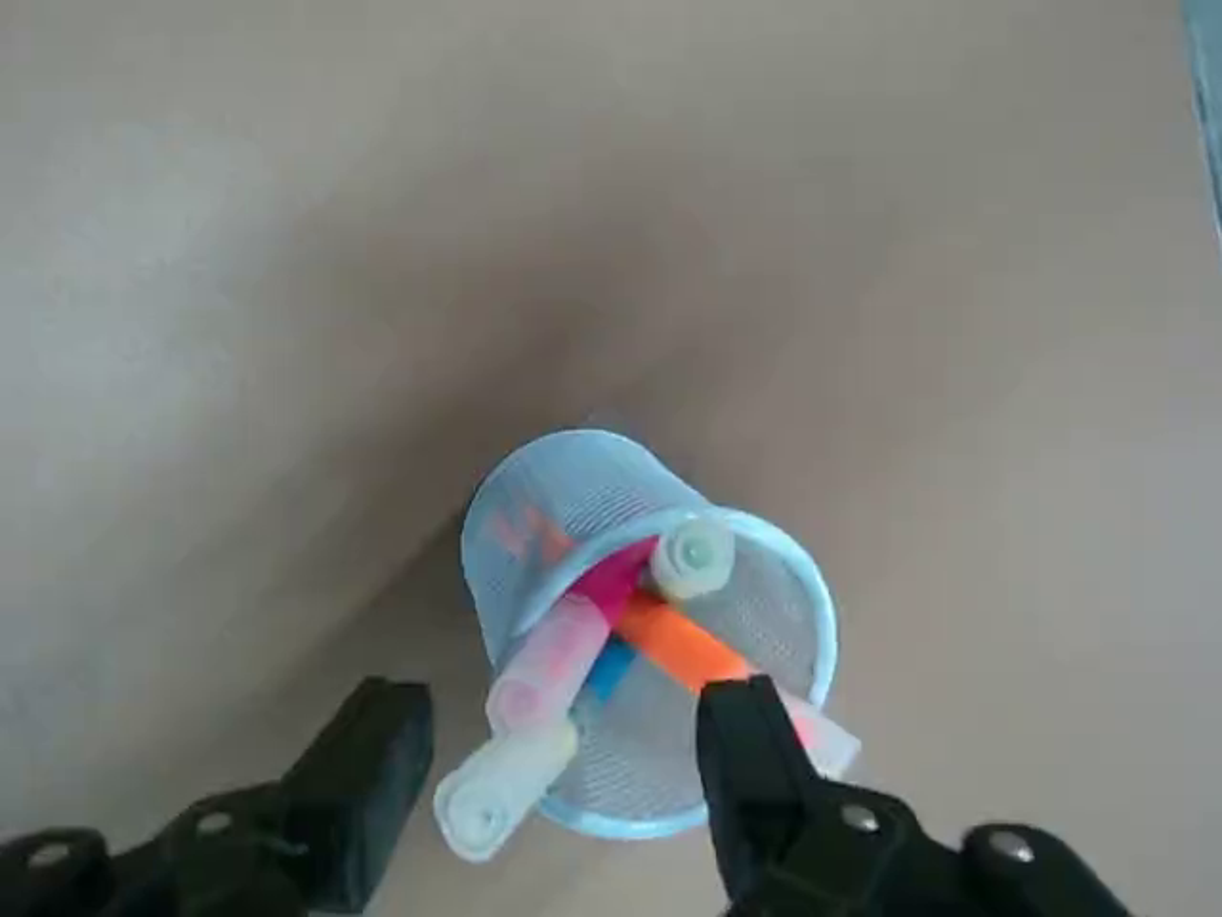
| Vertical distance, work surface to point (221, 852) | 0.158 metres |
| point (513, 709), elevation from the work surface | 0.115 metres |
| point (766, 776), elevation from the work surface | 0.162 metres |
